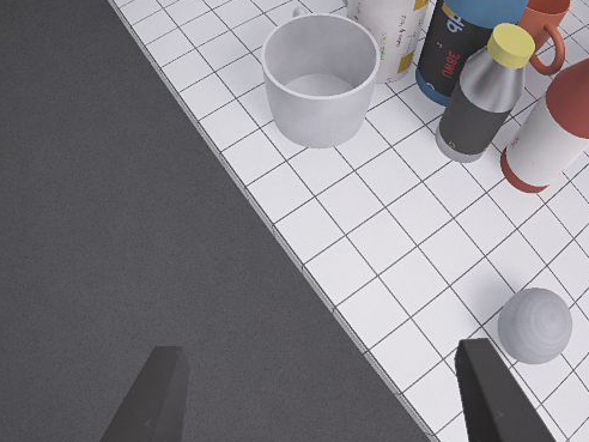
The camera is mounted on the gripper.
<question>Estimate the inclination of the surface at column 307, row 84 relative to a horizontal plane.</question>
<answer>About 0 degrees.</answer>
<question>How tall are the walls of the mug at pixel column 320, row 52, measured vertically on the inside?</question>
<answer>About 7.2 centimetres.</answer>
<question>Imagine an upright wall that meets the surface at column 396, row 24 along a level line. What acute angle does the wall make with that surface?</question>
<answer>About 0 degrees.</answer>
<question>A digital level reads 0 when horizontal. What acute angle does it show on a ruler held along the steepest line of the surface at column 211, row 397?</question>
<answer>About 0 degrees.</answer>
